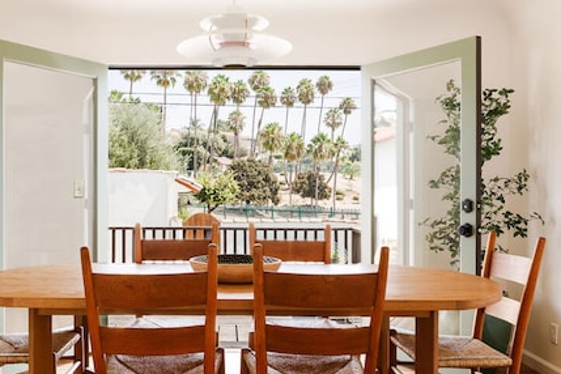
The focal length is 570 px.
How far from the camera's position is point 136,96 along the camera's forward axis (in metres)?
11.6

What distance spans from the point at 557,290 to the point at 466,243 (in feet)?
2.22

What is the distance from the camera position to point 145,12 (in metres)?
3.97

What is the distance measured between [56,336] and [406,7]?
3.11 metres

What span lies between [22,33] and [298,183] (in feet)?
35.0

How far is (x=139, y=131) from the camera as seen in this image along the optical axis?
11.0 meters

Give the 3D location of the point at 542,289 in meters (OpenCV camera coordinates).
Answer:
(1.66, 0.66, 3.74)

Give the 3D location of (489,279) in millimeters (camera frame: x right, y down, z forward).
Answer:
(915, 407, 2566)

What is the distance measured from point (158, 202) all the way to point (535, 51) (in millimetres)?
7453

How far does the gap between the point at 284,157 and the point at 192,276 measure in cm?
1231

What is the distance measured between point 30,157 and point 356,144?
11.8m

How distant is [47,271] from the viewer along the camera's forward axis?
241 centimetres

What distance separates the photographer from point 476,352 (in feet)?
7.94

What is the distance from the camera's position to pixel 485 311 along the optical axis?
8.89ft

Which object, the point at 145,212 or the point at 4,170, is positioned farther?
the point at 145,212

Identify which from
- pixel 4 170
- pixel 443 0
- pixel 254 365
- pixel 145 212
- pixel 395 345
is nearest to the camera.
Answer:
pixel 254 365

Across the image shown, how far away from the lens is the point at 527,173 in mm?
3946

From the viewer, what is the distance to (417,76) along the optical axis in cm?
372

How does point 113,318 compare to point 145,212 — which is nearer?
point 113,318

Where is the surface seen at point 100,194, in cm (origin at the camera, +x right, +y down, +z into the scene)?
(-126, 5, 385)

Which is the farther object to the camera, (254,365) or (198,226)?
(198,226)

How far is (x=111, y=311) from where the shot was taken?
1808 millimetres

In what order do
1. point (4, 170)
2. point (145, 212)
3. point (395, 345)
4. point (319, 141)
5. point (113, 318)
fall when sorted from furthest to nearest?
point (319, 141)
point (145, 212)
point (113, 318)
point (4, 170)
point (395, 345)
